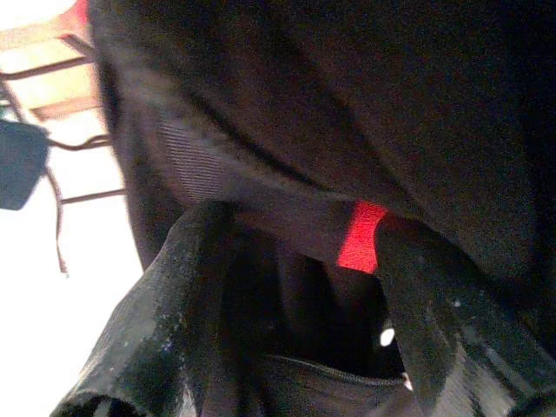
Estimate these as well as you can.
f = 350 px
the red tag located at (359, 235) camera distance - 103 millimeters
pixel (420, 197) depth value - 65 millimeters
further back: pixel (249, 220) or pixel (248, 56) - Pixel (249, 220)
